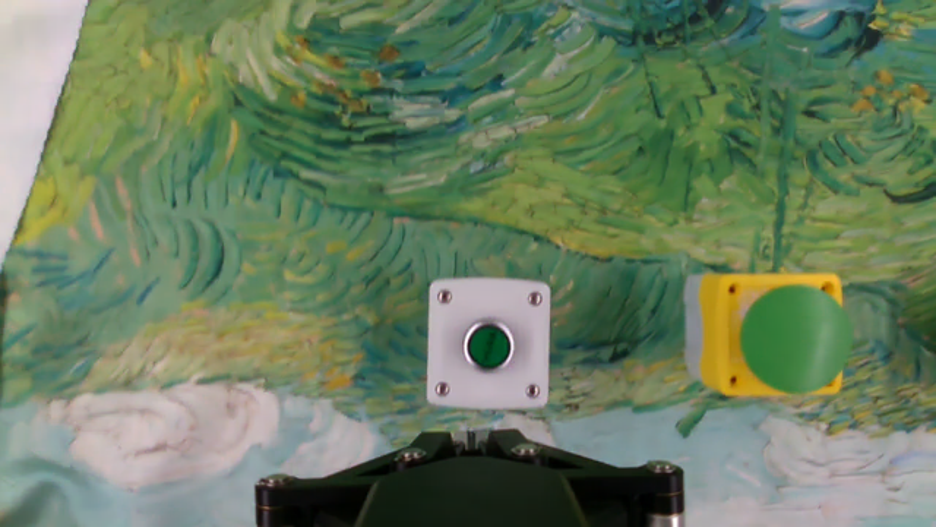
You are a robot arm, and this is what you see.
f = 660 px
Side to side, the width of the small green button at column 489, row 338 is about 25 mm.
